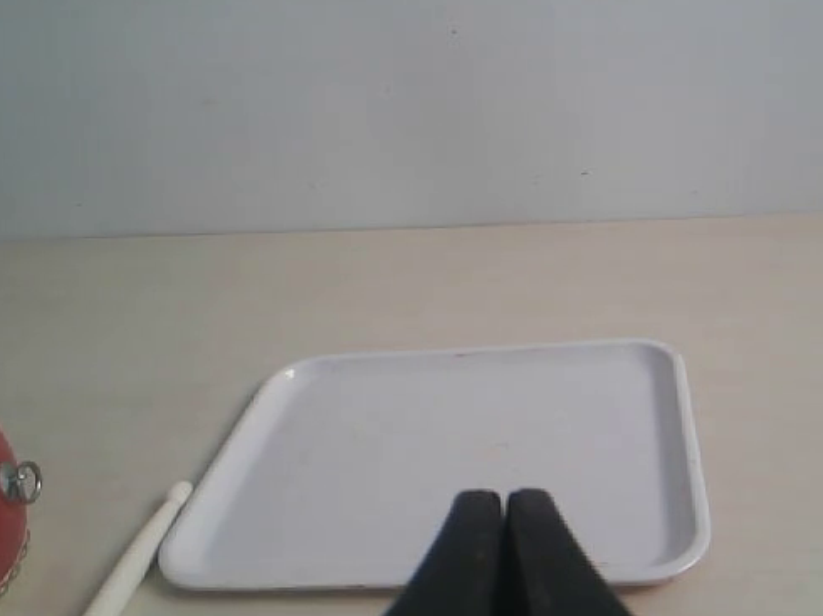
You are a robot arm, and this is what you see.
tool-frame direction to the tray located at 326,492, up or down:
Down
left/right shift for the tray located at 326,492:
Left by 3.5 inches
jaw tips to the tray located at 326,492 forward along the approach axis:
11.0 inches
